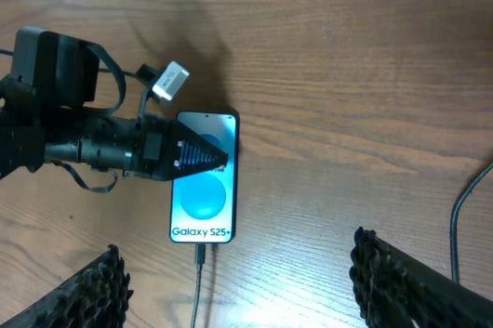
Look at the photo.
(1) State the distance between the gripper fingertips and the phone. Give it in mm. Answer in JSON.
Solution: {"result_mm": 277}
